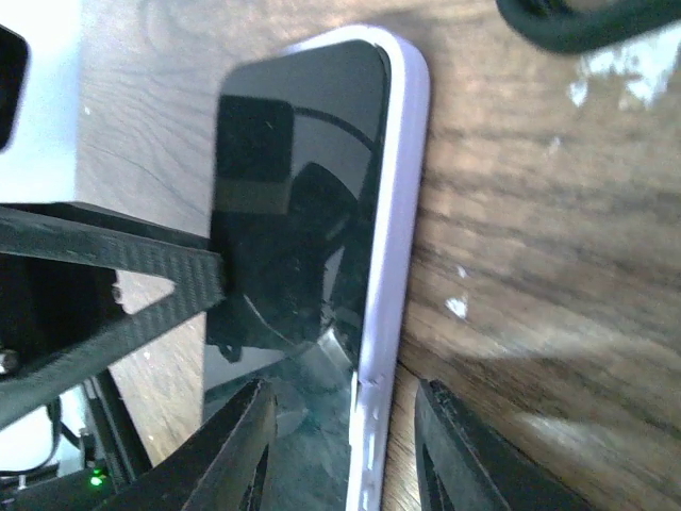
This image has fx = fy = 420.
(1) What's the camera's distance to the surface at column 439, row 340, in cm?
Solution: 10 centimeters
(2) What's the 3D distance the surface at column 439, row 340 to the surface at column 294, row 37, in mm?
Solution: 108 millimeters
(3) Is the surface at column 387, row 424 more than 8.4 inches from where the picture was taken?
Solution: No
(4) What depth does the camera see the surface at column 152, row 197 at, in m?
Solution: 0.25 meters
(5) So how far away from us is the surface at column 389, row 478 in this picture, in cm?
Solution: 11 centimeters
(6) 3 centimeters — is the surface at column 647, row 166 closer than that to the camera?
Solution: No
